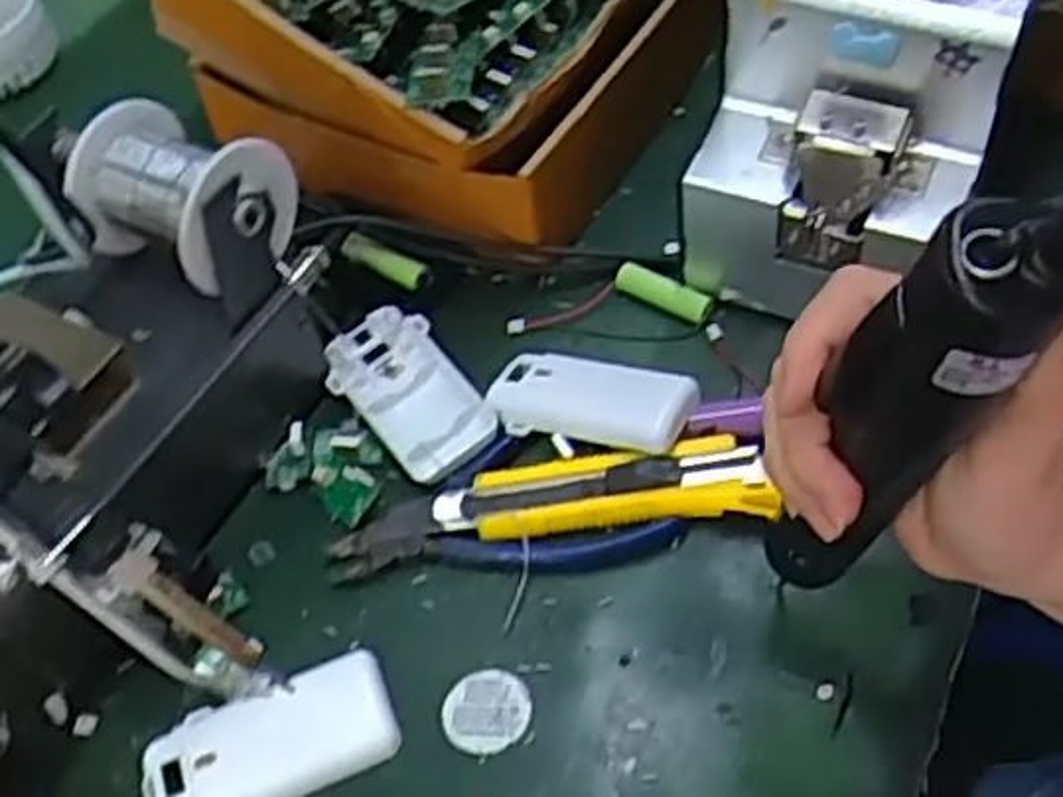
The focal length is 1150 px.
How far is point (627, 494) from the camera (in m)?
0.49
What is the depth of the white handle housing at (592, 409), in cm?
51.7
